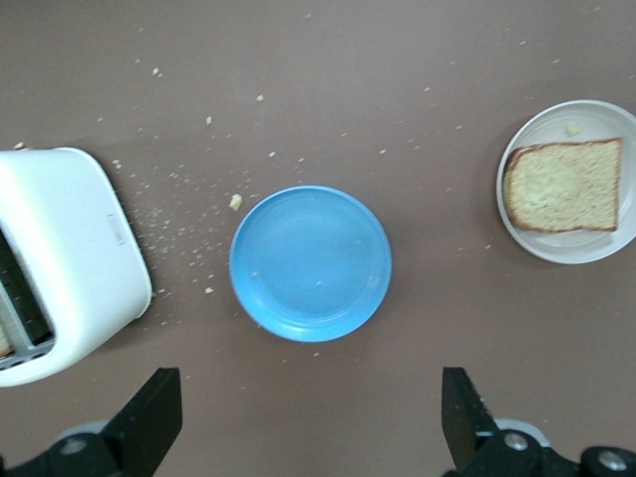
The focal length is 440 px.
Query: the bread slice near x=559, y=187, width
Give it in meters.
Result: 0.137
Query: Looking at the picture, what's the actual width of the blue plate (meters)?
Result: 0.198
